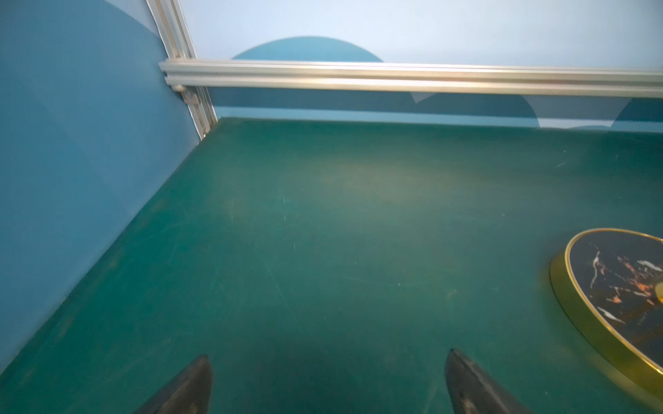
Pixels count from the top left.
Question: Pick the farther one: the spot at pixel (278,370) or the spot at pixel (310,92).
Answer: The spot at pixel (310,92)

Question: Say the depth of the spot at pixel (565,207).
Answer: 28.3 cm

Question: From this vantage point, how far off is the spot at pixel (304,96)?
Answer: 42.1 cm

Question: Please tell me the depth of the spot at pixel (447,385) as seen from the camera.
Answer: 9.0 cm

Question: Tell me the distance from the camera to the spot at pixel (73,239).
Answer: 24.9 cm

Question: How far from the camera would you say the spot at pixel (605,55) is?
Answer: 35.9 cm

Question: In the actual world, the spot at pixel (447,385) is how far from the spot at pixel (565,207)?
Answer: 32.1 cm

